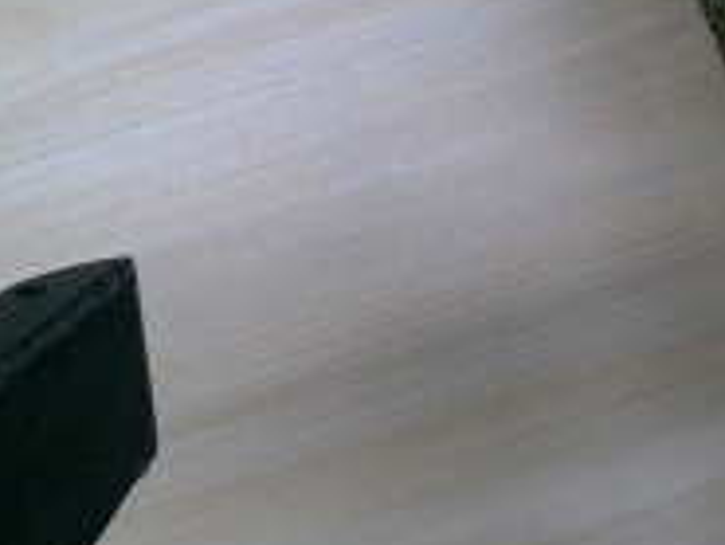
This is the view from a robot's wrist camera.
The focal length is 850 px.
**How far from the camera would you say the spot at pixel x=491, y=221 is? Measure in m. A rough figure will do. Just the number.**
0.19

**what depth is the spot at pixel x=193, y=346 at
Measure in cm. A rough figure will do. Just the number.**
18

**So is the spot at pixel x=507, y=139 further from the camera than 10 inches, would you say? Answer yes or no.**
No

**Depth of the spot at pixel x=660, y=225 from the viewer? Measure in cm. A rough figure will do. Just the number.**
18

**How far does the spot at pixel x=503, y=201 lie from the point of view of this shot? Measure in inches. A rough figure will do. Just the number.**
7

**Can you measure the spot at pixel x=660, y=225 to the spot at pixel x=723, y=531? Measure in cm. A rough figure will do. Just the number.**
7

